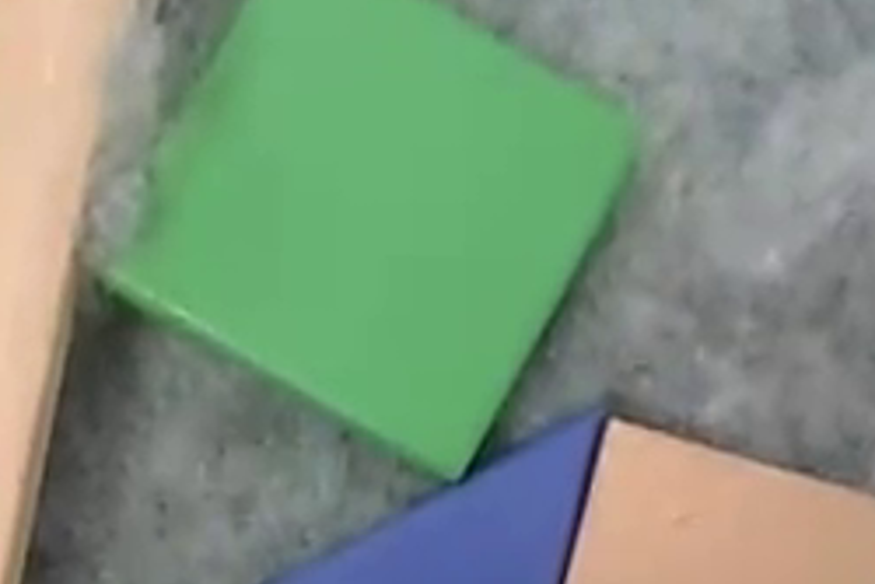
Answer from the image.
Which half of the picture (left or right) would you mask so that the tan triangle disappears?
right
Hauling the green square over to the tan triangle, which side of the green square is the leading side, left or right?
right
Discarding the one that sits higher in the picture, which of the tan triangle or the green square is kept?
the tan triangle
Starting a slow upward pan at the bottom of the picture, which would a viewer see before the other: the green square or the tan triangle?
the tan triangle
